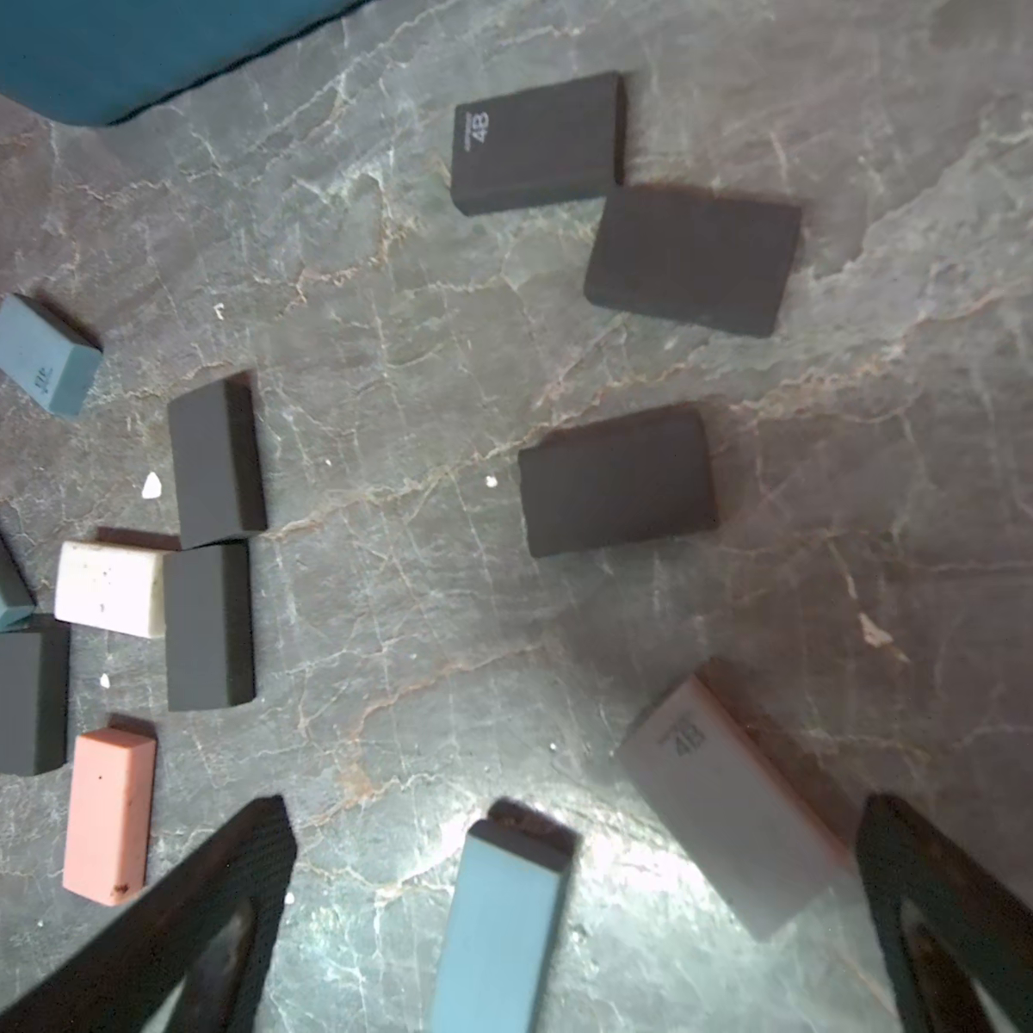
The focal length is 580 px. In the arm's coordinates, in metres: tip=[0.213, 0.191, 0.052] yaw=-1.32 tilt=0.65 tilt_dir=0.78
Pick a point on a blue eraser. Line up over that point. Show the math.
Blue eraser: pixel (499, 930)
Going straight down, the gripper lands at: (631, 768)
Offset right in the picture ~ -0.032 m
Offset up in the picture ~ -0.038 m
Picture right, in the arm's axes = (cos(yaw), sin(yaw)) = (cos(-1.32), sin(-1.32)) = (0.248, -0.969)
Picture up, in the arm's axes = (-sin(yaw), cos(yaw)) = (0.969, 0.248)
Move = offset right * picture right + offset up * picture up = -0.032 * (0.248, -0.969) + (-0.038) * (0.969, 0.248) = (-0.045, 0.022) m
New position = tip + move = (0.213, 0.191) + (-0.045, 0.022) = (0.168, 0.213) m
Distance to move = sqrt((-0.045)**2 + 0.022**2) = 0.050 m
Lined up already (within 0.02 m)? 0.050 >= 0.02, so no
